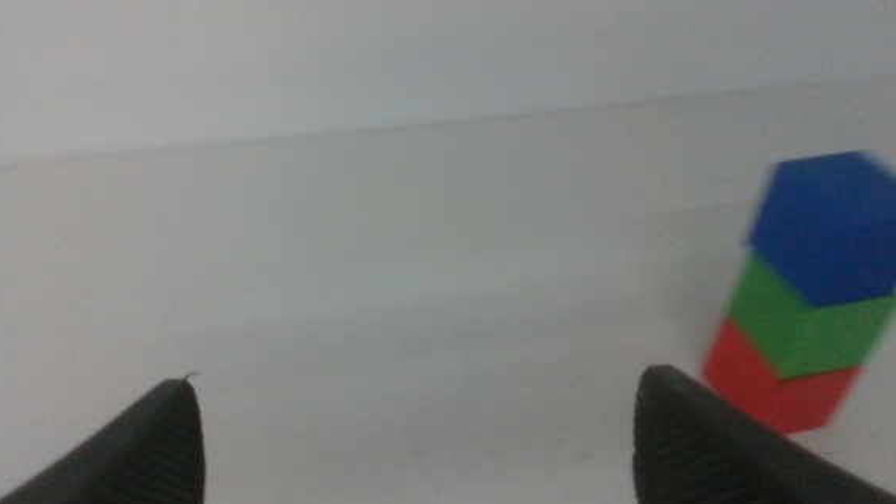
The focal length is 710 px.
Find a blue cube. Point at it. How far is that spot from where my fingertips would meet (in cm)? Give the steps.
Where the fingertips would meet: at (416, 429), depth ≈ 11.9 cm
Blue cube: at (824, 228), depth ≈ 31.2 cm
Forward = object depth - fingertip depth = 31.2 - 11.9 = 19.3 cm
Right of the fingertips ≈ 18.4 cm
Down from the fingertips ≈ -3.8 cm
Straight-line distance = √(forward² + right² + down²) = √(19.3² + 18.4² + (-3.8)²) = 26.9 cm
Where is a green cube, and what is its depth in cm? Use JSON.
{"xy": [810, 339], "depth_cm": 34.8}
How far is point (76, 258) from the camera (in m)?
0.512
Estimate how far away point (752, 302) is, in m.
0.362
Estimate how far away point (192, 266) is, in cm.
50.9
